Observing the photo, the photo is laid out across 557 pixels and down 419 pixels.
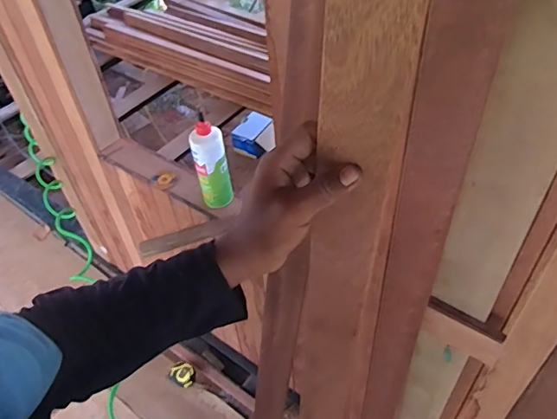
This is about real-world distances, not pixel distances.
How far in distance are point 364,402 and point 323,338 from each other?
513 millimetres

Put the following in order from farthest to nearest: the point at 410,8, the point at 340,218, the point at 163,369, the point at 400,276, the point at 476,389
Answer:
1. the point at 163,369
2. the point at 476,389
3. the point at 400,276
4. the point at 340,218
5. the point at 410,8

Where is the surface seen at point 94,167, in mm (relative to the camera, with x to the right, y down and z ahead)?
(-501, -114, 1319)

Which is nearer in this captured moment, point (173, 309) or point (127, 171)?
point (173, 309)

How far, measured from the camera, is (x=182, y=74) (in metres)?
2.732

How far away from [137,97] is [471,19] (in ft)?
8.272

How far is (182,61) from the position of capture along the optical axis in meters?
2.771

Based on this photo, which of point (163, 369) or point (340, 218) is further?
point (163, 369)

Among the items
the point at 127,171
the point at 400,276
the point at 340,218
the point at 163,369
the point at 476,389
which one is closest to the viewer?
the point at 340,218

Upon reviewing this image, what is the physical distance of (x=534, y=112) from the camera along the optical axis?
1.480 feet

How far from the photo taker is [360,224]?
430mm

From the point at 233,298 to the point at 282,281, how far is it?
314mm

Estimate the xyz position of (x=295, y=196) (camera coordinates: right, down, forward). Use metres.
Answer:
(0.014, -0.011, 0.391)

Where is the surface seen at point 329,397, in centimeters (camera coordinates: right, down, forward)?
(7.4, 27.1, 69.6)

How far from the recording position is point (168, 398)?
1.584m

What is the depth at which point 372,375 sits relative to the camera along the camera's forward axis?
0.930 meters

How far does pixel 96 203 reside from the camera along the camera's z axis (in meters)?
1.472

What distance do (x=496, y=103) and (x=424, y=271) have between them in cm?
25.2

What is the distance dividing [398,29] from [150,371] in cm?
155.0

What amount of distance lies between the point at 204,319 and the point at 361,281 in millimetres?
158

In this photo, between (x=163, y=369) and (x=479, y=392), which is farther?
(x=163, y=369)

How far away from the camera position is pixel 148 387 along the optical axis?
1.605m

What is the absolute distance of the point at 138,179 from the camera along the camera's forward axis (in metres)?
1.186
